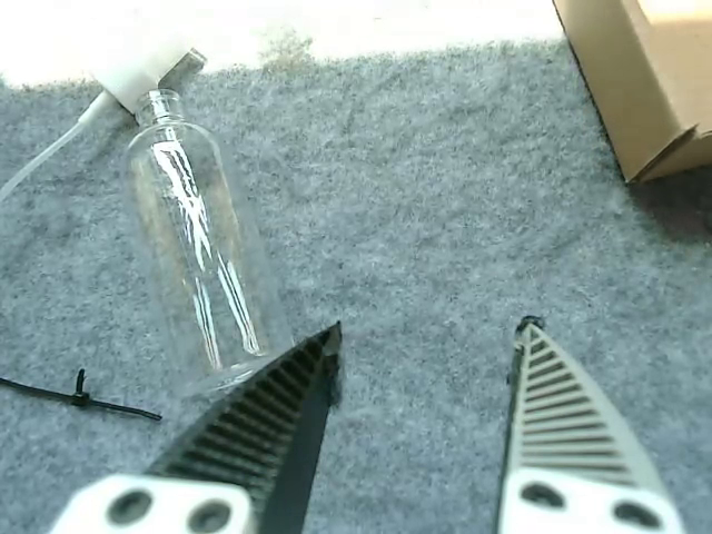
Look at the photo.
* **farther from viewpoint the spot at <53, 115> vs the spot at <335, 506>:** The spot at <53, 115>
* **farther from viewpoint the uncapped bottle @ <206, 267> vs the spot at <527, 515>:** The uncapped bottle @ <206, 267>
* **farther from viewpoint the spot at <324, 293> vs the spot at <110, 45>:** The spot at <110, 45>
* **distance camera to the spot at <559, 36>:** 19.7 cm
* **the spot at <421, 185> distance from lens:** 19.3 cm
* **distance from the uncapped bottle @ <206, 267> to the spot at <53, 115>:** 10.4 cm
